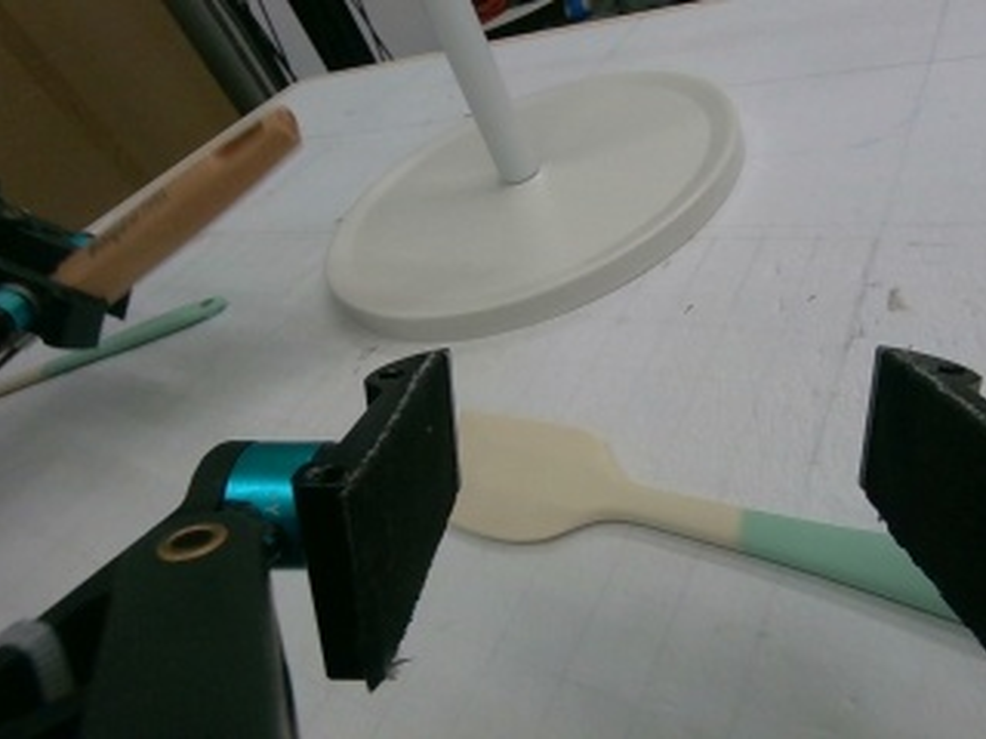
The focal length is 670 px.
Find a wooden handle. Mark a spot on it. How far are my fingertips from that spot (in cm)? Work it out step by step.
Where the fingertips would meet: at (645, 408), depth ≈ 11.2 cm
Wooden handle: at (109, 266), depth ≈ 23.2 cm
Ahead = object depth - fingertip depth = 23.2 - 11.2 = 12.0 cm
Right of the fingertips ≈ -17.7 cm
Down from the fingertips ≈ -4.2 cm
Distance = √(ahead² + right² + down²) = √(12.0² + (-17.7)² + (-4.2)²) = 21.8 cm
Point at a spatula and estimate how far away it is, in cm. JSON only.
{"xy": [550, 484], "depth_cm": 19.5}
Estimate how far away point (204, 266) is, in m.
0.40
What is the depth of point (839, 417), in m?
0.18
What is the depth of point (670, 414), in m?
0.20
